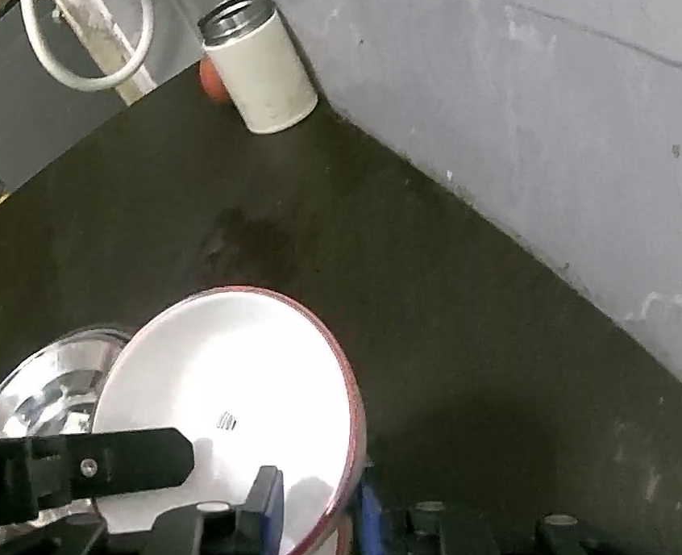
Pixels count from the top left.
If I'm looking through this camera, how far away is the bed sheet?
I'd need a view that shows the bed sheet, and this one doesn't.
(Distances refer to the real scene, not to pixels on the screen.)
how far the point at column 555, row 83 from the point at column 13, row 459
approx 216 millimeters
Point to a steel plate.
column 45, row 382
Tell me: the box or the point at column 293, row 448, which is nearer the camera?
I can't find the box in this picture.
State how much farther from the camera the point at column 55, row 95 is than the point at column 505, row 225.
Looks like 818 millimeters.
